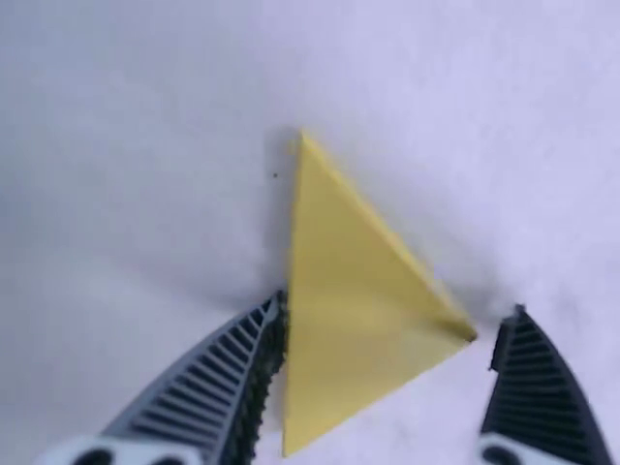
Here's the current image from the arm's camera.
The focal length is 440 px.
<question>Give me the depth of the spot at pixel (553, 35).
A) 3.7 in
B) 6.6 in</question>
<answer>A</answer>
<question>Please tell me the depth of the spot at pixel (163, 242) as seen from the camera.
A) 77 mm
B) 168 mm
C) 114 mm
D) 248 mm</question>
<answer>C</answer>
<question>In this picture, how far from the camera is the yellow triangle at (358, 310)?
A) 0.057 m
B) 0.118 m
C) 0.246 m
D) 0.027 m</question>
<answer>B</answer>
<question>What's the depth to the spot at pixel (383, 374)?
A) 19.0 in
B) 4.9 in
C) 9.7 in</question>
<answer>B</answer>
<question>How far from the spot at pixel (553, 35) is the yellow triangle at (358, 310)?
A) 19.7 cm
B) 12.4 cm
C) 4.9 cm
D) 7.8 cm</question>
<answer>D</answer>
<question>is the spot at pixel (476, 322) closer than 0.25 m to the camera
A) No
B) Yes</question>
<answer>B</answer>
